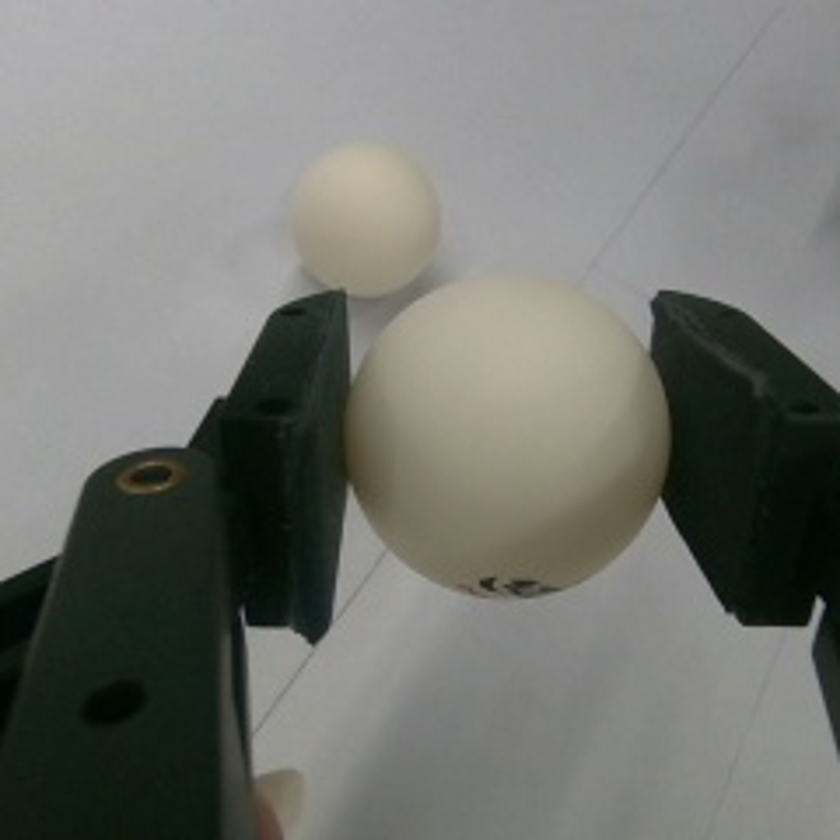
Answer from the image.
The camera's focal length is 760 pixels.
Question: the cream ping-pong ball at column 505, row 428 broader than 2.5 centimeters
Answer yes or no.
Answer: Yes

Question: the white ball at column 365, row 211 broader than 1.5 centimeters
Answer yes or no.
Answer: Yes

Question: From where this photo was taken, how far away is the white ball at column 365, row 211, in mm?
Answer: 186 millimeters

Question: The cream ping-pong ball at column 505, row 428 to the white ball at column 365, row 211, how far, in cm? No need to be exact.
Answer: 11 centimeters

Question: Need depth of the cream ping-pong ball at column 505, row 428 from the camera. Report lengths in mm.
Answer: 91 millimeters

